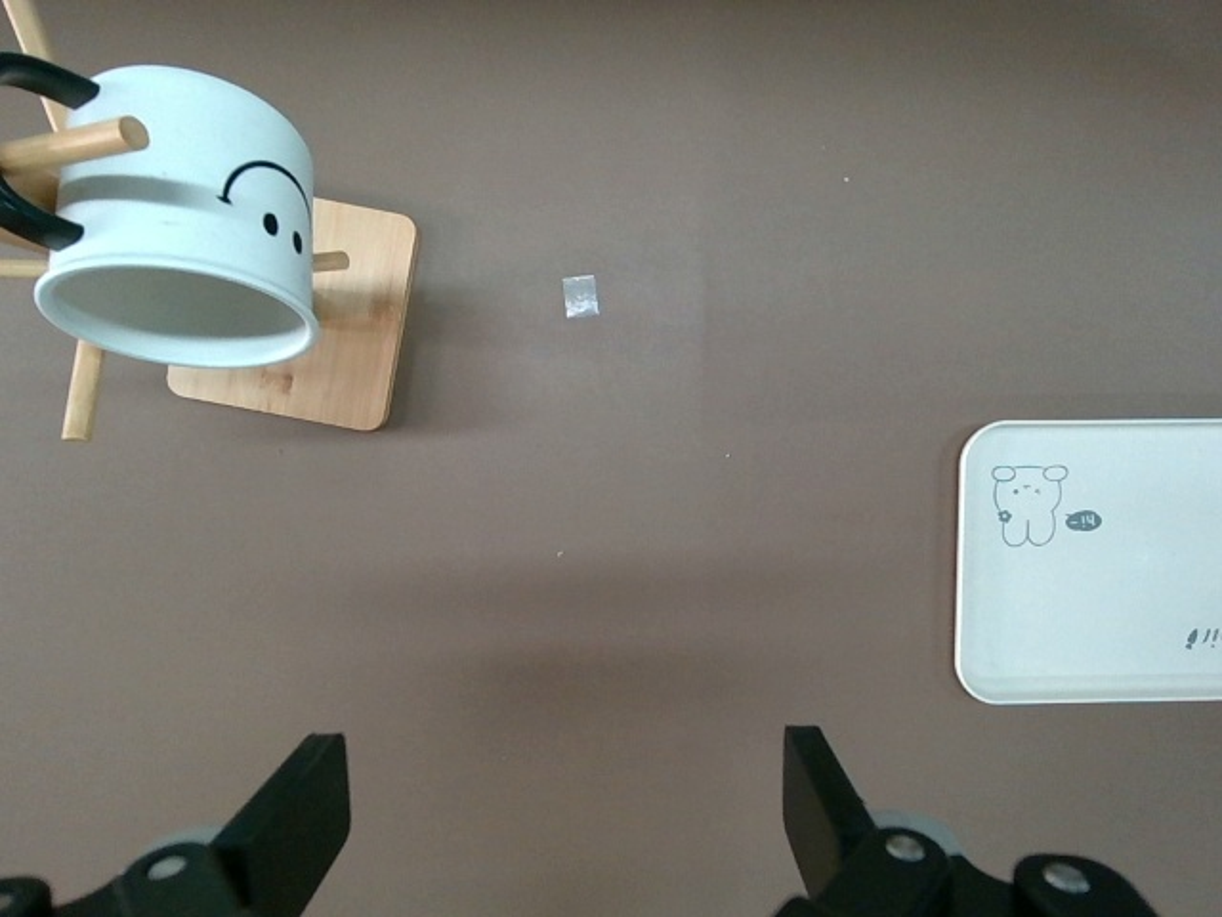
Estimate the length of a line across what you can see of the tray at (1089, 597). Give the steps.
Real span ≈ 21.7 cm
Opposite edges: (1088, 423), (1088, 700)
Apparent span = 700 - 423 = 277 px
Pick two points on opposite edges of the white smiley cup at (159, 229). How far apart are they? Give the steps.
Real span ≈ 11.8 cm
Opposite edges: (159, 67), (159, 362)
Apparent span = 362 - 67 = 295 px
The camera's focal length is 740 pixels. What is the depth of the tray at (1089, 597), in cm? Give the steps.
Depth = focal length × real span / apparent span = 740 × 21.7 / 277 = 58.0 cm
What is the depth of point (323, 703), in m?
0.565
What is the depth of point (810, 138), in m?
0.546
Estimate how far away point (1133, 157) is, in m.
0.551
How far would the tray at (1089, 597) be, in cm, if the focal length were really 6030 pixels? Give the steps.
Depth = focal length × real span / apparent span = 6030 × 21.7 / 277 = 472.4 cm
